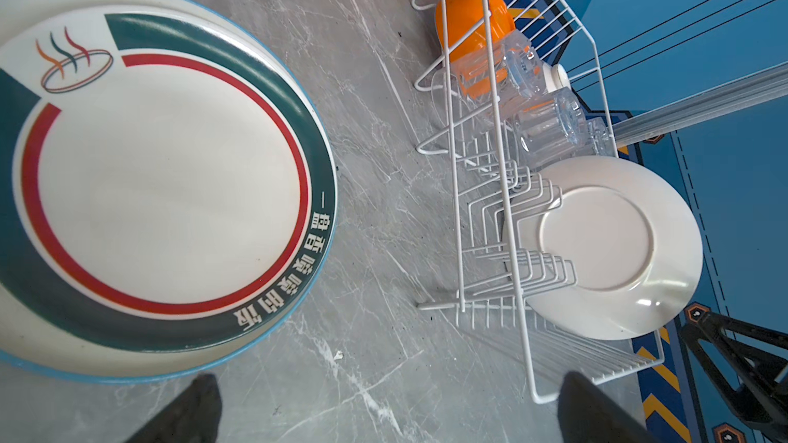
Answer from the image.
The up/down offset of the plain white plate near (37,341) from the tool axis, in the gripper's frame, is 30 mm down.
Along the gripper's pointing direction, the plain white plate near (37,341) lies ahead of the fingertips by 45 mm.
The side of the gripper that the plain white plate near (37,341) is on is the left.
